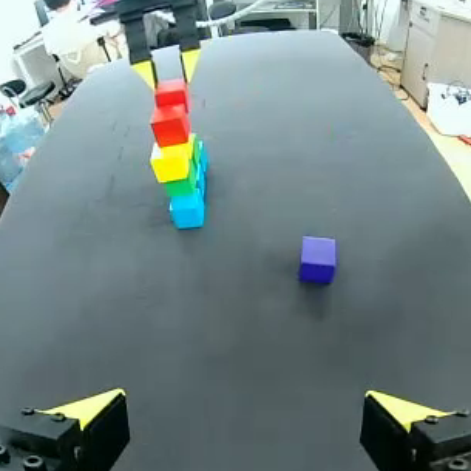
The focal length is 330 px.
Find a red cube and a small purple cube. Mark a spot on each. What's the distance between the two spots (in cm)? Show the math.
Red cube: pixel (172, 127), depth ~ 26.9 cm
Small purple cube: pixel (318, 250), depth ~ 28.0 cm
Difference in the image plane ~ 17.3 cm
Depth difference = 28.0 - 26.9 = 1.1 cm
Straight-line distance = sqrt(difference in the image plane**2 + depth difference**2) = sqrt(17.3**2 + 1.1**2) = 17.3 cm
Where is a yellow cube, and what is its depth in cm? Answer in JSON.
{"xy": [169, 161], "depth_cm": 28.3}
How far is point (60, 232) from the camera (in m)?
0.37
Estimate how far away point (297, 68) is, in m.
0.54
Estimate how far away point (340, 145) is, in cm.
40.0
